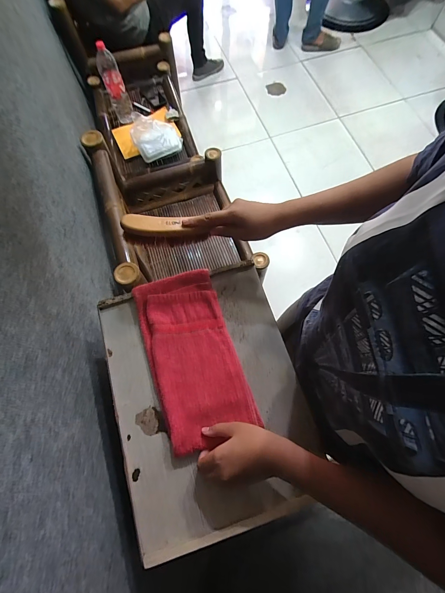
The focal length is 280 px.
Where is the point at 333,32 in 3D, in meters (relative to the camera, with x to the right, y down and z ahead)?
(0.710, -1.689, 1.796)

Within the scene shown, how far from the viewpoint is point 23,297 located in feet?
1.265

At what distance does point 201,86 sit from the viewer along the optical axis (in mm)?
1819

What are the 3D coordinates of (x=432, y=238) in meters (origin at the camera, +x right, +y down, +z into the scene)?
(0.147, -0.040, 0.197)

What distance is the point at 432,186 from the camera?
21.1cm

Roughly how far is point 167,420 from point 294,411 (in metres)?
0.200

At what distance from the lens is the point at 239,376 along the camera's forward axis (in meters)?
0.460

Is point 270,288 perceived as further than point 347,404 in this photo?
Yes

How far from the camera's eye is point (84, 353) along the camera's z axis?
50.6 centimetres

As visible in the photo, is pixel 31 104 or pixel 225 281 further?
pixel 31 104

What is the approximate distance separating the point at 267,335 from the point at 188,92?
1.963 metres

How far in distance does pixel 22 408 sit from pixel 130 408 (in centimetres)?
16.5

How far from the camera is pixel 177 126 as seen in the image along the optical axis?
1.313 meters

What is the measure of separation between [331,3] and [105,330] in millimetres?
2354

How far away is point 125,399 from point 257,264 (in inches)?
27.31

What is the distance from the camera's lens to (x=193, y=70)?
5.815ft

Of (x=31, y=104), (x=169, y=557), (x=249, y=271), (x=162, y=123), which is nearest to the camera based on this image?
(x=169, y=557)

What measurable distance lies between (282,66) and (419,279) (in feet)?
7.403

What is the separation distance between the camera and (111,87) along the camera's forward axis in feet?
3.851

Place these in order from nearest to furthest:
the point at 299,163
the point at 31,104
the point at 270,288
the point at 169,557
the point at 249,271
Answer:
1. the point at 169,557
2. the point at 249,271
3. the point at 31,104
4. the point at 270,288
5. the point at 299,163

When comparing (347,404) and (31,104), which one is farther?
(31,104)

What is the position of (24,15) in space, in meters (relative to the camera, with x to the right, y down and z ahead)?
(-0.568, -0.805, 0.806)

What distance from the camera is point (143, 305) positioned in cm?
49.2
